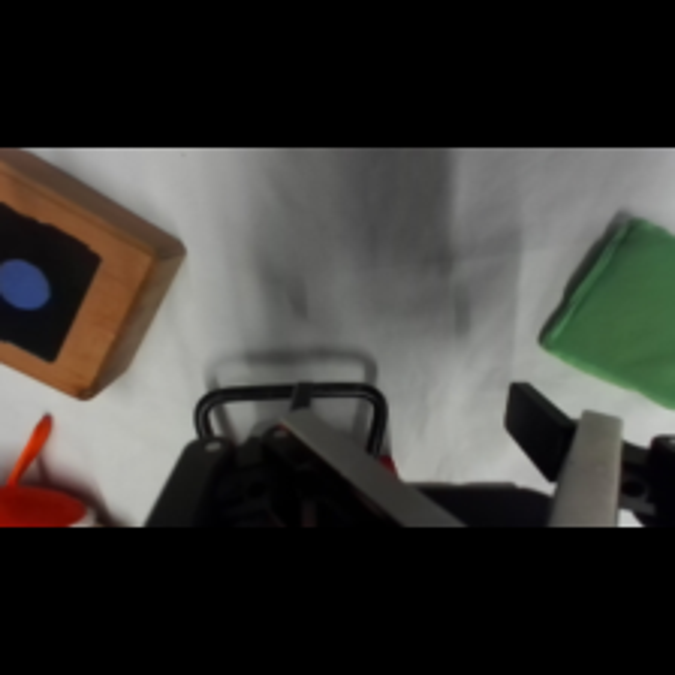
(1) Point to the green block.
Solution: (x=619, y=308)
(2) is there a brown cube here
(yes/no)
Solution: yes
